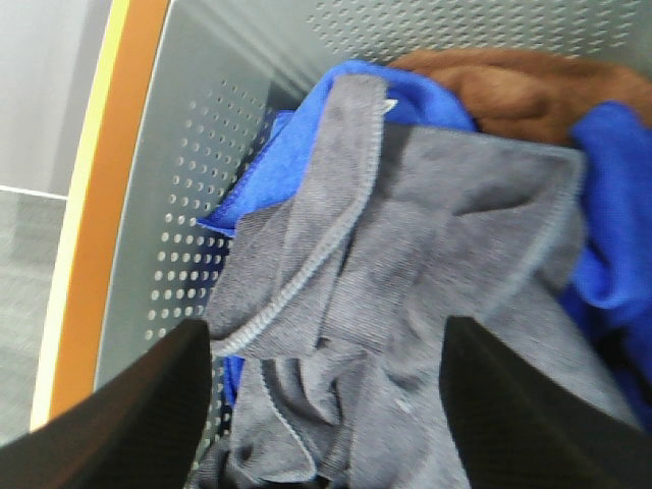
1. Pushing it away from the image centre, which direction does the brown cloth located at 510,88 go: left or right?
right
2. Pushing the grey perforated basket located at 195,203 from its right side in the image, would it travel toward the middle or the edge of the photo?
the edge
